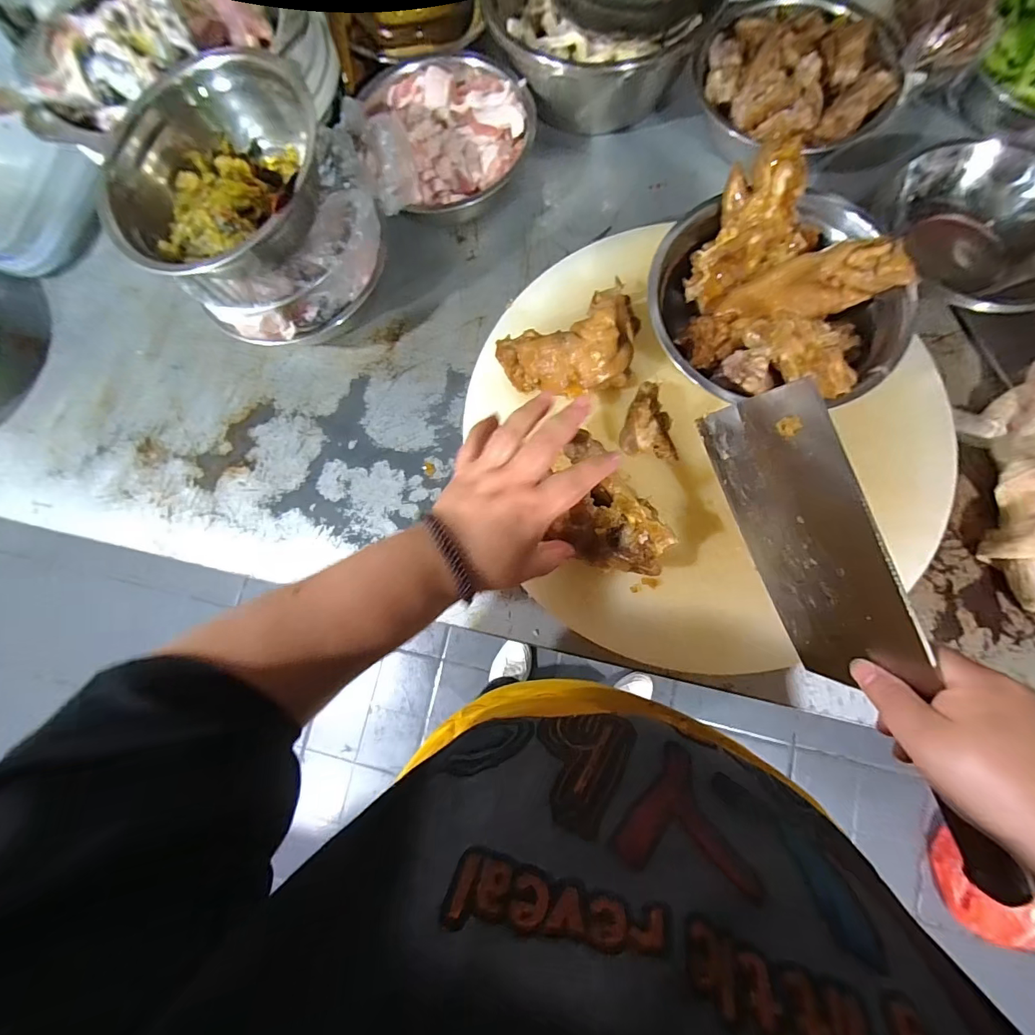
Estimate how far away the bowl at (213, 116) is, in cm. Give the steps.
Edges: (216, 50), (216, 271)
Actual span ~ 18.7 cm
Span in pixels = 271 - 50 = 221 px
Focal length ~ 450 px
Depth = focal length * actual span / span in pixels = 450 * 18.7 / 221 = 38.1 cm
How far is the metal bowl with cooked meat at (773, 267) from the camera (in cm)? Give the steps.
Edges: (699, 206), (875, 387)
Actual span ~ 21.3 cm
Span in pixels = sqrt((875 - 699)**2 + (387 - 206)**2) = 252 px
Depth = focal length * actual span / span in pixels = 450 * 21.3 / 252 = 38.0 cm
